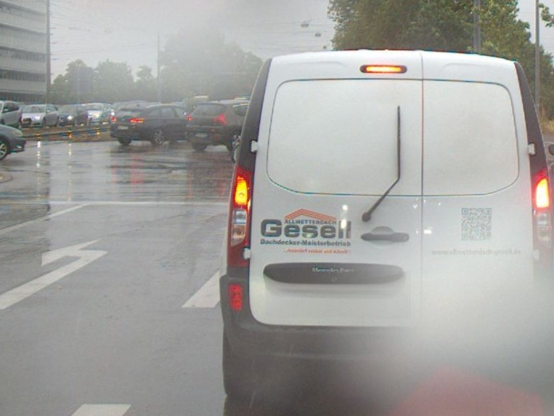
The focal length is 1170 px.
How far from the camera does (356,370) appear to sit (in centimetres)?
566

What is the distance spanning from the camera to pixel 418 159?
224 inches

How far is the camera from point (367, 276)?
5762 mm

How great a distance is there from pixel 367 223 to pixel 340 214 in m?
0.14

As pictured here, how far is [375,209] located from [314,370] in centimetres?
79

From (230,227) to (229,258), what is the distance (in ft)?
0.48

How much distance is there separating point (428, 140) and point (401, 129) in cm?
14

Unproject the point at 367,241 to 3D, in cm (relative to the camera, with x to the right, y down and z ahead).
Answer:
(44, 15, 573)

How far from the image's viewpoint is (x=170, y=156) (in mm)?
5764

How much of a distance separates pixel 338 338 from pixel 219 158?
3.29ft

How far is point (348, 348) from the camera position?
575 centimetres

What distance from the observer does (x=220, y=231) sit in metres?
5.86

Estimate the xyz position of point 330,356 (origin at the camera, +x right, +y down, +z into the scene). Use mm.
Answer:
(259, 677, 5713)

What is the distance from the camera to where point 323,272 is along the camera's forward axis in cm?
580

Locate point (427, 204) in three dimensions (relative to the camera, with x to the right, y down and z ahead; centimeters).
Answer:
(73, -1, 573)

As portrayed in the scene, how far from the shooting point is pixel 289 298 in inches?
225

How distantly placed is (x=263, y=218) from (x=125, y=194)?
0.67 metres

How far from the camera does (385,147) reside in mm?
5728
